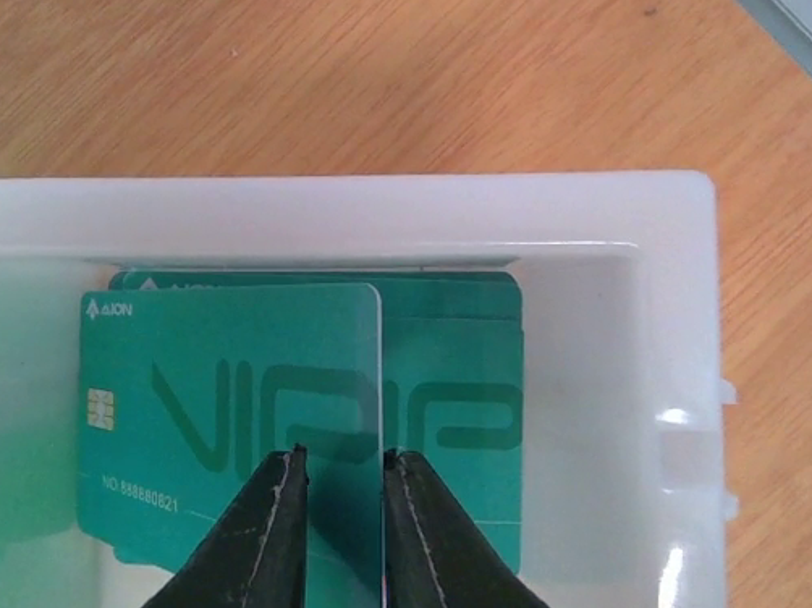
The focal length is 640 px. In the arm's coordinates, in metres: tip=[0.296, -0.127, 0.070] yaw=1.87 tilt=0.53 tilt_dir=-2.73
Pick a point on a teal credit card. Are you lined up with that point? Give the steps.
Teal credit card: pixel (203, 382)
Where the gripper would land: (344, 485)
Gap right in the picture ~ -0.026 m
Gap up in the picture ~ 0.013 m
Picture right, in the arm's axes = (cos(yaw), sin(yaw)) = (cos(1.87), sin(1.87)) = (-0.295, 0.956)
Picture up, in the arm's axes = (-sin(yaw), cos(yaw)) = (-0.956, -0.295)
Move = gap right * picture right + gap up * picture up = -0.026 * (-0.295, 0.956) + 0.013 * (-0.956, -0.295) = (-0.005, -0.029) m
Target = tip + move = (0.296, -0.127) + (-0.005, -0.029) = (0.291, -0.156) m
Length of the move = sqrt((-0.005)**2 + (-0.029)**2) = 0.029 m
Lined up (within 0.02 m)? 0.029 >= 0.02, so no
